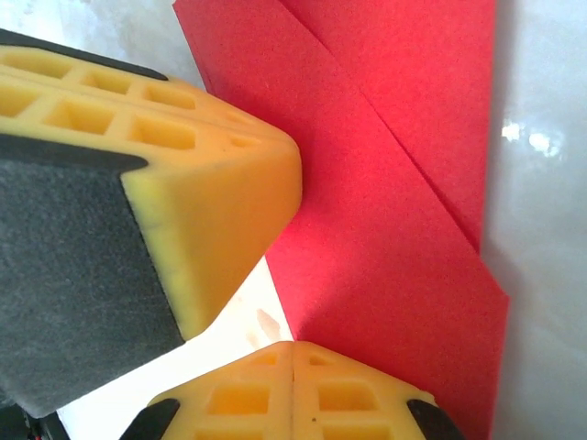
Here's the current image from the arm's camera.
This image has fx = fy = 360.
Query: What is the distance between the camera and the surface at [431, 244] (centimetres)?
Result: 6.3 centimetres
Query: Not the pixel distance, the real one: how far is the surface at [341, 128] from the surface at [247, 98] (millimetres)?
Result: 27 millimetres
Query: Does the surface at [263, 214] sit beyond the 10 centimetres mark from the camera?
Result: No
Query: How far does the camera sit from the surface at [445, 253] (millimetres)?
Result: 62 millimetres
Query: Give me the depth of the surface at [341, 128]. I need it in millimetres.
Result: 69 millimetres
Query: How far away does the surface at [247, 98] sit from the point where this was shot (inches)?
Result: 3.3 inches
